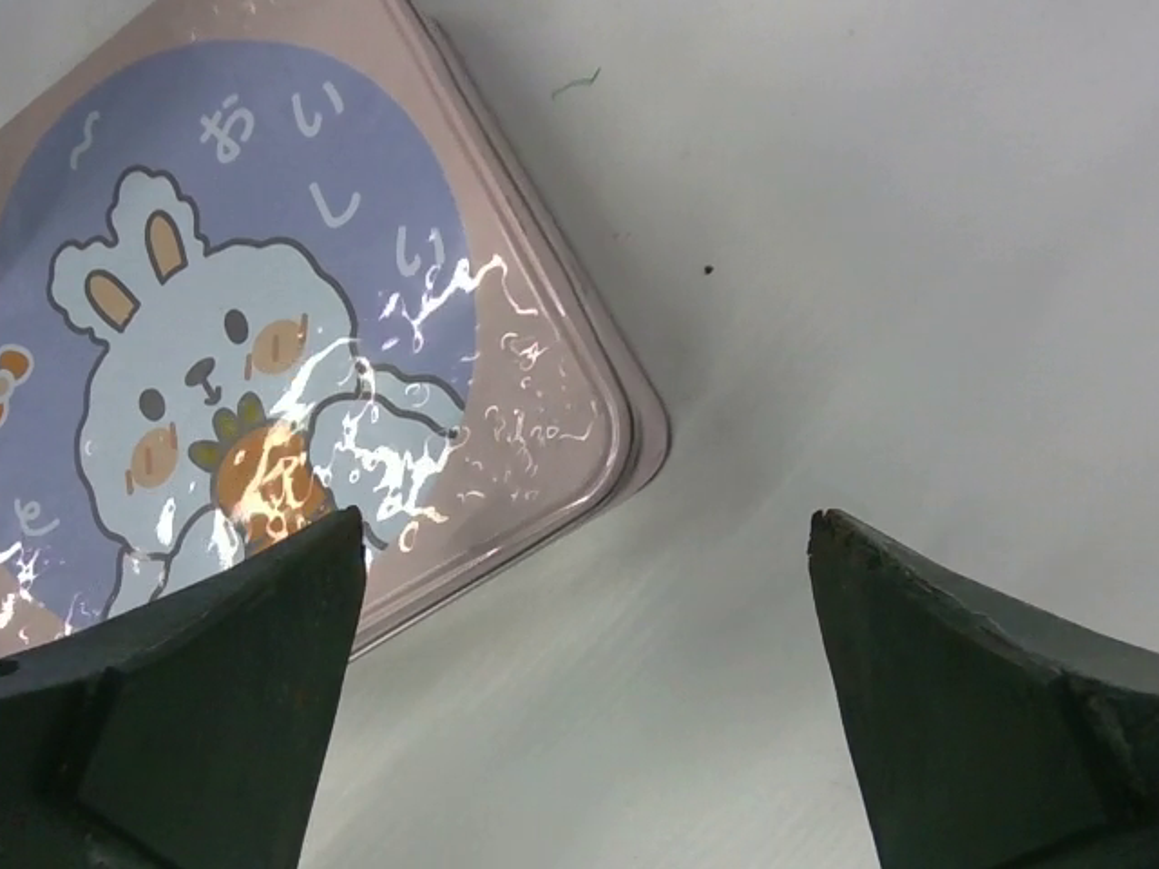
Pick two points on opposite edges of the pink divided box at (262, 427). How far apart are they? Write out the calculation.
True span ~ 17.6 cm
Edge pixels: (60, 83), (386, 637)
Span in pixels = sqrt((386 - 60)**2 + (637 - 83)**2) = 643 px
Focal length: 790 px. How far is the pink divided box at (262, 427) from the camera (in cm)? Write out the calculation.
Depth = focal length * true span / span in pixels = 790 * 17.6 / 643 = 21.6 cm
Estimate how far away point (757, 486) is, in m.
0.243
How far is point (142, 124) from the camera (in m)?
0.211
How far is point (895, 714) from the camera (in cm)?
10.5
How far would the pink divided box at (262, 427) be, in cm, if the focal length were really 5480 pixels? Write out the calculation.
Depth = focal length * true span / span in pixels = 5480 * 17.6 / 643 = 150.0 cm
